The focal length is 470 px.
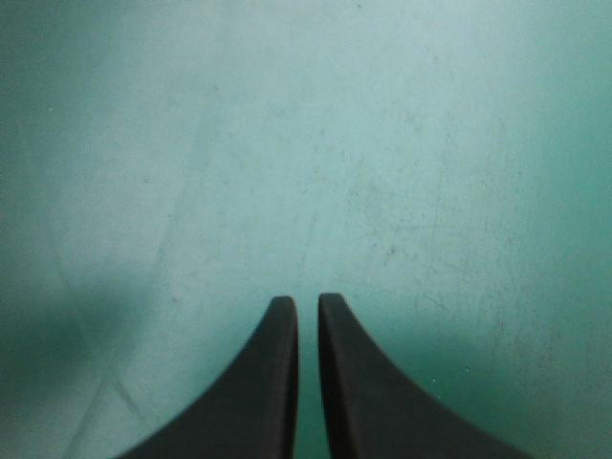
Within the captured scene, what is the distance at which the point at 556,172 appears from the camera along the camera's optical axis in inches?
15.04

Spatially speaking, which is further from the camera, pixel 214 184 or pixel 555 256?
pixel 555 256

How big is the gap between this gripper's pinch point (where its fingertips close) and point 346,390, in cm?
4.5

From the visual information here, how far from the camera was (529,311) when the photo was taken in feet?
1.105

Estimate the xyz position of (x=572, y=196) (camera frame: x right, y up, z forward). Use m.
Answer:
(0.219, 0.008, 0.388)

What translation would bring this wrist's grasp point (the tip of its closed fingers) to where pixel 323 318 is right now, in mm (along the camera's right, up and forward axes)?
(3, 7, -18)

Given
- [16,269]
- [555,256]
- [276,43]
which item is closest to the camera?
[16,269]

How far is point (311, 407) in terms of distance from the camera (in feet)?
0.753

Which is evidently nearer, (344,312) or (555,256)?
(344,312)

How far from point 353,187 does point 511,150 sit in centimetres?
15.8

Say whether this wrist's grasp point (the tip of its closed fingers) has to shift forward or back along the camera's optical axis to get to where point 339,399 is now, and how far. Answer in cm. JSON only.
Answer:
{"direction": "back", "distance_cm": 4.4}

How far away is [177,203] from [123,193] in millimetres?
22

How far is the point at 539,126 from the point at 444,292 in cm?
17.7

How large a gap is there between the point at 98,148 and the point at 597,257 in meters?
0.379

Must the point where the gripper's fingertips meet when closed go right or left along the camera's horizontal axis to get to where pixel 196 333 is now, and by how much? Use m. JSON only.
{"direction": "left", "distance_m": 0.047}

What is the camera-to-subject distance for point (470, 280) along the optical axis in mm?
308

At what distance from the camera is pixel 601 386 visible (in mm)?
359

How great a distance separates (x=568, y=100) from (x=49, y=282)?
1.358 ft

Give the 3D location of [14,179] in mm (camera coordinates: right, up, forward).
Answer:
(-104, 10, 173)

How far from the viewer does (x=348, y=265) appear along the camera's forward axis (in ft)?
0.837

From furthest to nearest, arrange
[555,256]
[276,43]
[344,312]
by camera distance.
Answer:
[555,256] > [276,43] > [344,312]

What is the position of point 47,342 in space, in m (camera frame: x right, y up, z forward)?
(-0.092, -0.049, 0.172)

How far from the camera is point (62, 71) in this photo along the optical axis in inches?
7.41

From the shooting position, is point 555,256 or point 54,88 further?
point 555,256

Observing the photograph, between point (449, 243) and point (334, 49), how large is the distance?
0.140 metres

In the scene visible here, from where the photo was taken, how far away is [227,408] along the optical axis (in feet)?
0.232

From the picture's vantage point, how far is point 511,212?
342 millimetres
